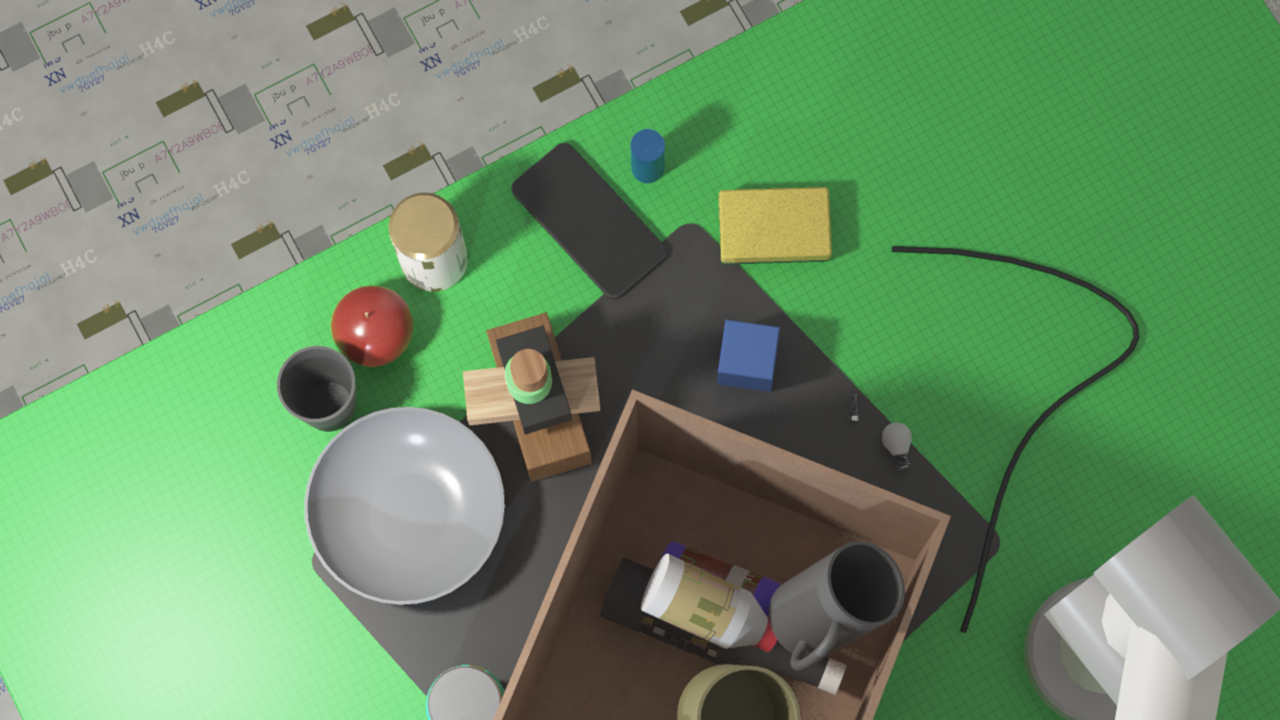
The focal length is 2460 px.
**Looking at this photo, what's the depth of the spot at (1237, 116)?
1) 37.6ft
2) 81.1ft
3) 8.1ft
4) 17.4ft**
3

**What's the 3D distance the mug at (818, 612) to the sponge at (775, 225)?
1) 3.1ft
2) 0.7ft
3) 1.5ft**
3

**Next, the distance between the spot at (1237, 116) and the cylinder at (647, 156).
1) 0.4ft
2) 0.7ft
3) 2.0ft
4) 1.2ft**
3

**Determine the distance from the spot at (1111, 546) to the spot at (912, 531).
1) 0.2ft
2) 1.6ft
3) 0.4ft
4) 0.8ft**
4

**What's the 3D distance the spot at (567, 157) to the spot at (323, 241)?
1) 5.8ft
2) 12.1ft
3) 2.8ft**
3

